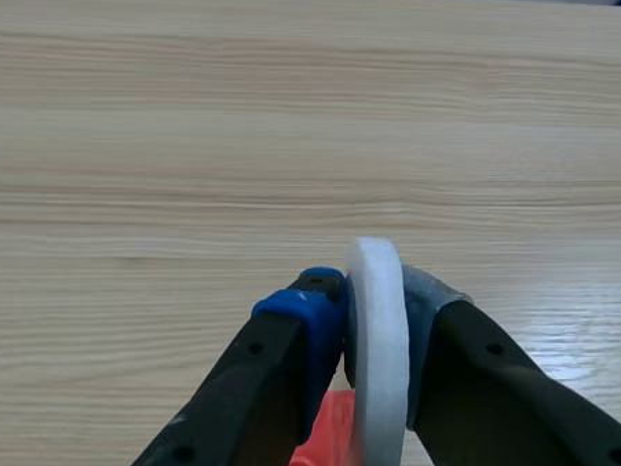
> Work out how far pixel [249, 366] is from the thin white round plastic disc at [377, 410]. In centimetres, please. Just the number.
3.0
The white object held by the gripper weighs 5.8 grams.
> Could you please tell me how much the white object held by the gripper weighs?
5.8 grams.
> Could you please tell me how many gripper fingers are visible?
There are two gripper fingers visible.
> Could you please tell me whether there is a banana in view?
No, there isn't.
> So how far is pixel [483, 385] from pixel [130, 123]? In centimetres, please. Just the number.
26.5
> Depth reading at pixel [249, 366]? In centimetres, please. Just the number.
10.3
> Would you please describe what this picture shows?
A black gripper with blue and grey-blue fingertips holds a thin white object above a light wood-grain surface, with a red object partly visible below.
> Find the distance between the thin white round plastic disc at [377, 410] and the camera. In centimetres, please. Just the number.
11.2
